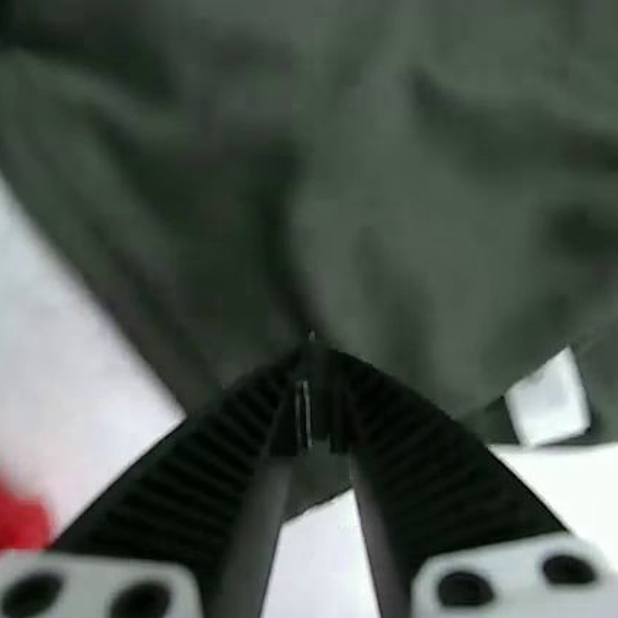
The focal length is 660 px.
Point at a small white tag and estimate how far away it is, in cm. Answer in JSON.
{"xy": [549, 407], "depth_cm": 16.2}
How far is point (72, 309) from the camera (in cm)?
17.0
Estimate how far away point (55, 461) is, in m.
0.180
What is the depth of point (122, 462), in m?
0.179
